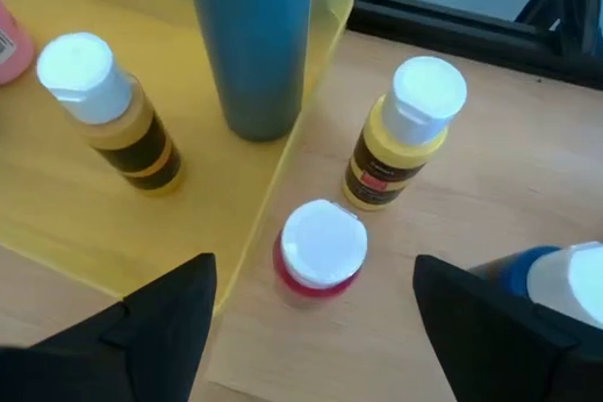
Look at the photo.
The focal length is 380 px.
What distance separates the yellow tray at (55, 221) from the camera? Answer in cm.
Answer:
Around 22.1 cm.
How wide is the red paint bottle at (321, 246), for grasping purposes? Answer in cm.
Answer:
I'd say 2.8 cm.
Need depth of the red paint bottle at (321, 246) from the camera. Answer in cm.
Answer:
Somewhere near 11.8 cm.
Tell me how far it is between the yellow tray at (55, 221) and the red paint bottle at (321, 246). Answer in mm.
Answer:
~179 mm
